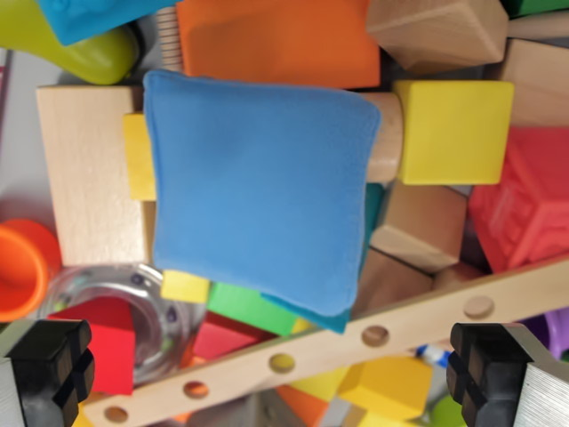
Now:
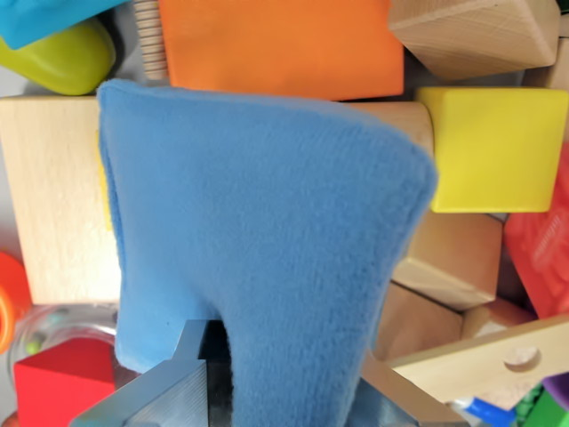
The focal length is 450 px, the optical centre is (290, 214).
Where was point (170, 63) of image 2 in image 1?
[185, 58]
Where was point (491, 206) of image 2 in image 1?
[452, 179]
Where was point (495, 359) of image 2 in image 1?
[456, 308]
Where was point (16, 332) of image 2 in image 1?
[48, 290]
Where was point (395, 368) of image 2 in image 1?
[372, 315]
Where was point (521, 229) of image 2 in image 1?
[481, 202]
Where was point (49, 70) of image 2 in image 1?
[85, 63]
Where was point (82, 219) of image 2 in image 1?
[108, 191]
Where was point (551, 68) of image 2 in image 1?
[502, 64]
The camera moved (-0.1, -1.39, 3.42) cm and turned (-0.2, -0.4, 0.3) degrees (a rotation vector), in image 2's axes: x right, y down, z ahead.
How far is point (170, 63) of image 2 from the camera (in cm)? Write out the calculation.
Match in image 1: (185, 58)
Lens distortion: small
With the camera's turn undone = (185, 58) rotated by (0.2, 0.4, -0.3) degrees = (187, 57)
Disparity in x = 187 - 170 = 17 px
Pixels from centre = 187 - 290 = -103 px
Depth = (focal length * move right - pixels from centre * move ahead) / disparity = (450 * (-0.1) - (-103) * 3.42) / 17 = (-45 - (-352.26)) / 17 = 307.26 / 17 = 18.1 cm
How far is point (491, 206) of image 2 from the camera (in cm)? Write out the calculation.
Match in image 1: (452, 179)
Lens distortion: small
With the camera's turn undone = (452, 179) rotated by (0.2, 0.4, -0.3) degrees = (455, 176)
Disparity in x = 455 - 491 = -36 px
Pixels from centre = 455 - 290 = 165 px
Depth = (focal length * move right - pixels from centre * move ahead) / disparity = (450 * (-0.1) - 165 * 3.42) / (-36) = (-45 - 564.3) / (-36) = -609.3 / (-36) = 16.9 cm
